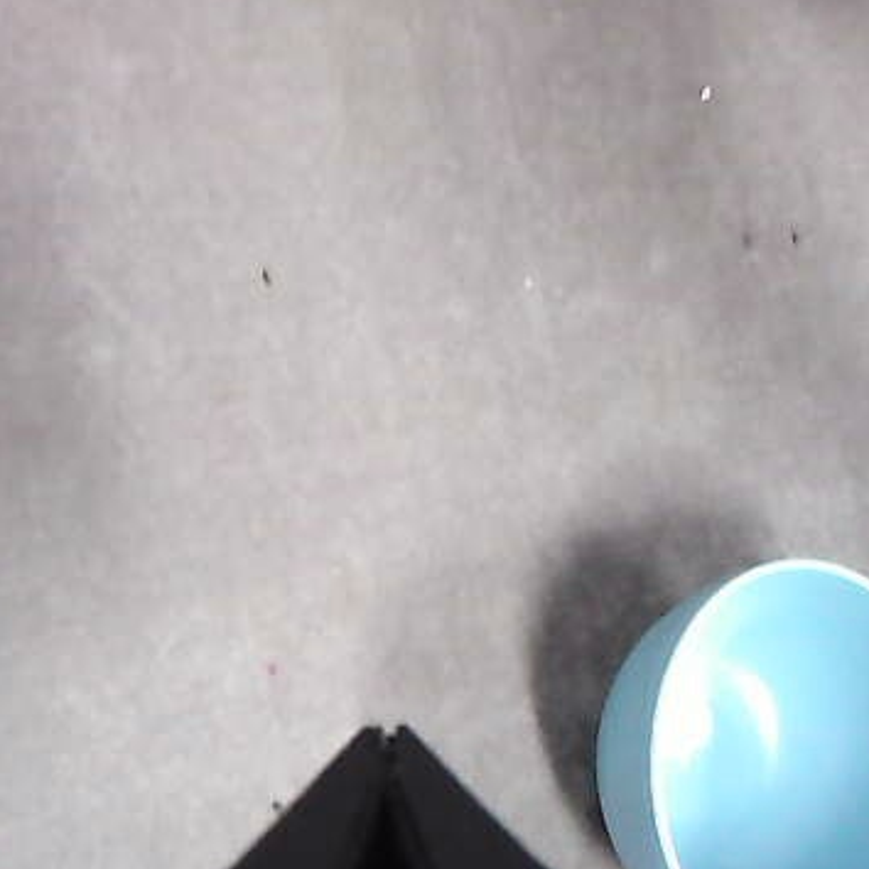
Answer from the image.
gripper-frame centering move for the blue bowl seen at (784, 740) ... right: 0.131 m, then down: 0.121 m
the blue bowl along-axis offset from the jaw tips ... 0.219 m
